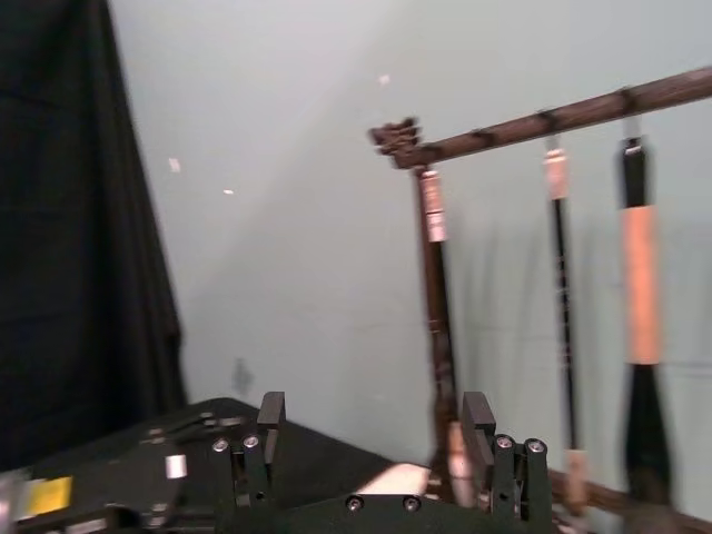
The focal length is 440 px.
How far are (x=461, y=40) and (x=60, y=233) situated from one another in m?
0.741

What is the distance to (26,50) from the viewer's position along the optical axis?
0.750 m

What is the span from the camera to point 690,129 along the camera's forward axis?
1.019ft

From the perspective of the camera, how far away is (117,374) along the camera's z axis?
86.0cm

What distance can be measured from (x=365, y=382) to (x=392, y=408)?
0.171 ft

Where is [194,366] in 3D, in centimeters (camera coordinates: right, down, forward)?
(-37.5, 22.6, 100.2)

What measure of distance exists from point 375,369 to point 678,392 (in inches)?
13.01

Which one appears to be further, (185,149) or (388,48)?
(185,149)

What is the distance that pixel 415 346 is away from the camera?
529 millimetres

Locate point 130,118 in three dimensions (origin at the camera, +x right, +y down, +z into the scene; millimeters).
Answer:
(-484, -321, 927)

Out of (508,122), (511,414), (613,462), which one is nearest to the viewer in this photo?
(508,122)

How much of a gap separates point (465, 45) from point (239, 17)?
0.405 metres

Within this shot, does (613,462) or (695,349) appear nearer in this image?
(695,349)

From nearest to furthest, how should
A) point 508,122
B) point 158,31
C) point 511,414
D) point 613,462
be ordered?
1. point 508,122
2. point 613,462
3. point 511,414
4. point 158,31

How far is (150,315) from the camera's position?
0.867 m

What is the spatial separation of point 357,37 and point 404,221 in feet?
0.742

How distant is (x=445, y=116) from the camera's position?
457 mm

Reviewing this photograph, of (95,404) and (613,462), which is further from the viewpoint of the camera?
(95,404)

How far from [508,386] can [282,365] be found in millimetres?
406

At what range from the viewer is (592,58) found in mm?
354

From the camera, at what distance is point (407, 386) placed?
540 millimetres

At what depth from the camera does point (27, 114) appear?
29.35 inches

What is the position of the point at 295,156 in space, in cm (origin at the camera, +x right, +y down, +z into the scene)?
(-8.9, -16.2, 63.1)
